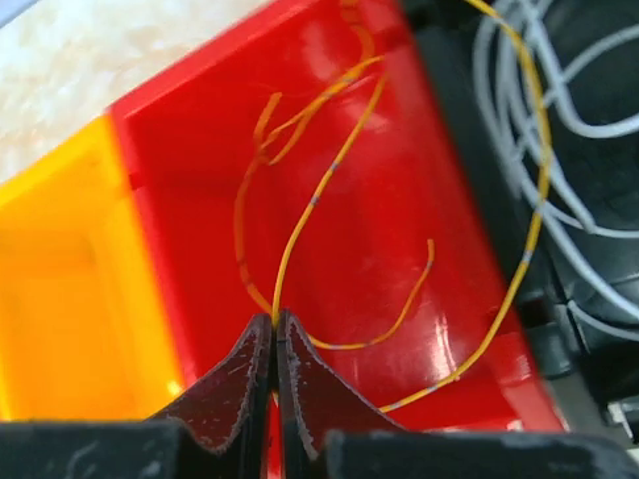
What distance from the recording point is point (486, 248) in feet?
0.468

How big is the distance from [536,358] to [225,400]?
0.091 m

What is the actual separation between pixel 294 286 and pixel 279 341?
137 millimetres

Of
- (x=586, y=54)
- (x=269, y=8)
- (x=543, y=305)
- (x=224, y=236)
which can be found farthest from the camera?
(x=224, y=236)

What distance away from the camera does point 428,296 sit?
0.742ft

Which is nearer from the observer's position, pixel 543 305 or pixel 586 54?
pixel 543 305

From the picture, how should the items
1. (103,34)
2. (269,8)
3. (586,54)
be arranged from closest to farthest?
(269,8), (586,54), (103,34)

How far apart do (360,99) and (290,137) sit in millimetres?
37

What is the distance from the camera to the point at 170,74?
0.630ft

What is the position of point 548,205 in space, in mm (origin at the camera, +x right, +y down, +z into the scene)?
(87, -13, 202)

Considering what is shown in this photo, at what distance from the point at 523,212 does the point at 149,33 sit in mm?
247

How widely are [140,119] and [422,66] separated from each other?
11.2cm

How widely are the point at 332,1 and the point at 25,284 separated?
21.9 cm

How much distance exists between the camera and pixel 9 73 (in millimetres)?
357

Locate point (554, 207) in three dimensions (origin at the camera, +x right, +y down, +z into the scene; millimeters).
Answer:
(90, -12, 203)

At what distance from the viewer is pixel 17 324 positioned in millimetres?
260

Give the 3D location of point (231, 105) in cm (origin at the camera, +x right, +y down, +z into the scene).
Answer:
(-3.6, -5.4, 20.8)

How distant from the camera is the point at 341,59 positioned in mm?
199

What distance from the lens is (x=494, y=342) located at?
0.141 metres

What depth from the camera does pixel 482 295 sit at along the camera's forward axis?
14.3 cm

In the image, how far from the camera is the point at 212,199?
239 mm

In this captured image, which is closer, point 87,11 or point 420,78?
point 420,78

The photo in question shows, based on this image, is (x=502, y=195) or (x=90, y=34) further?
(x=90, y=34)
